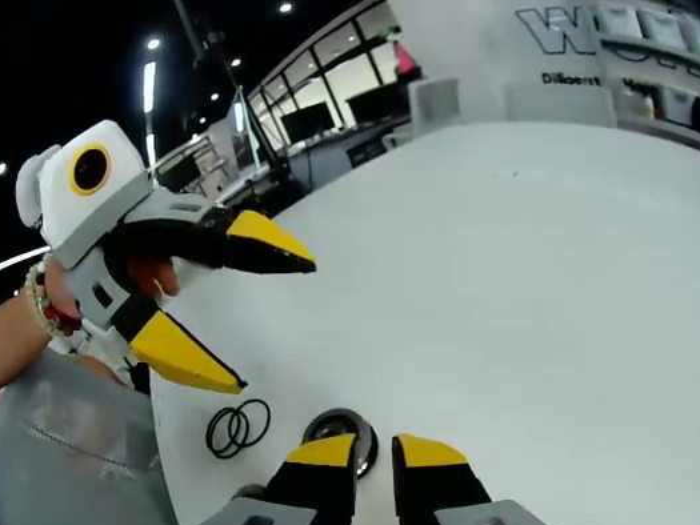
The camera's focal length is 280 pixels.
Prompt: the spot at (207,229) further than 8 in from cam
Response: No

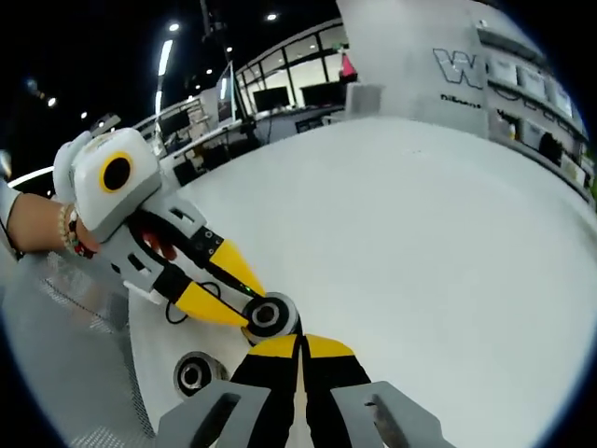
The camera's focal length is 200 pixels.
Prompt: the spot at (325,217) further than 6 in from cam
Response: Yes

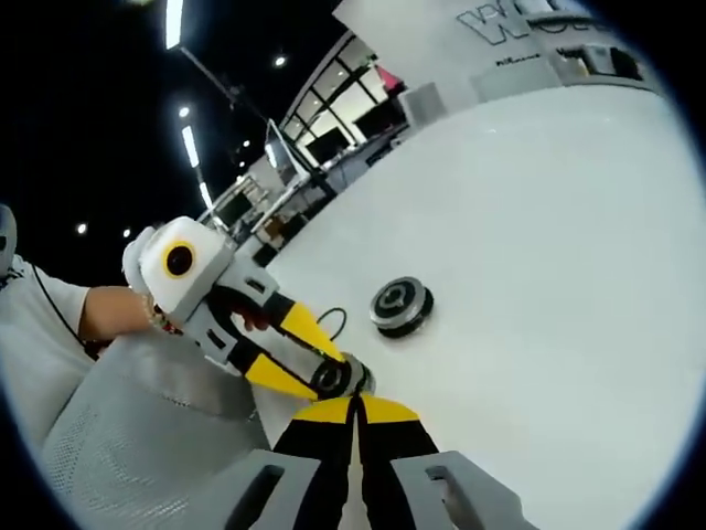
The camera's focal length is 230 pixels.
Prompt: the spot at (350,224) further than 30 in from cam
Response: No

